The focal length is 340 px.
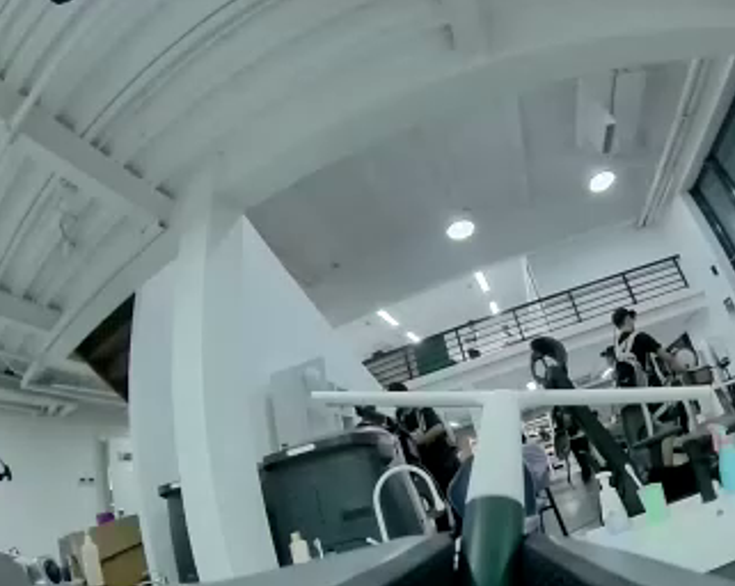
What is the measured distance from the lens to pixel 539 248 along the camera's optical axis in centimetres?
658.0

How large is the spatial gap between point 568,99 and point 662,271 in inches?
143.95

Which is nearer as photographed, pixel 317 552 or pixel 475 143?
pixel 317 552

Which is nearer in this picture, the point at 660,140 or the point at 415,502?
the point at 415,502

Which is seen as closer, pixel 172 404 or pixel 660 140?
pixel 172 404

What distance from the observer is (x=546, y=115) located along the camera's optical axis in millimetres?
4340

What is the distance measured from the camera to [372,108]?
5.336 feet

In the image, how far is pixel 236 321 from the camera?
1.71m

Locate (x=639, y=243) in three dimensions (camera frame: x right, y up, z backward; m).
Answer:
(5.215, 1.267, -5.512)

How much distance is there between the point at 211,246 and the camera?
1.76 meters

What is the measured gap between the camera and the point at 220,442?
1307mm

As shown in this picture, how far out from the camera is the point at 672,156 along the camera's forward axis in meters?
4.19

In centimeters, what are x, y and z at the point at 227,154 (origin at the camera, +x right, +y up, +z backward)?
(-77.4, 75.0, -195.4)

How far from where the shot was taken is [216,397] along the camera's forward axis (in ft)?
4.61

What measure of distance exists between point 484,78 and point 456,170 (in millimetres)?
3870

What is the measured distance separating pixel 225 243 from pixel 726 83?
5722mm

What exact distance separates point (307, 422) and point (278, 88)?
2217 mm

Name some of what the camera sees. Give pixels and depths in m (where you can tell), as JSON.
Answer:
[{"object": "blue bottle", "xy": [729, 463], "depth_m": 0.453}, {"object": "squeegee", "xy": [500, 463], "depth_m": 0.106}, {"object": "long white blade", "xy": [408, 397]}]
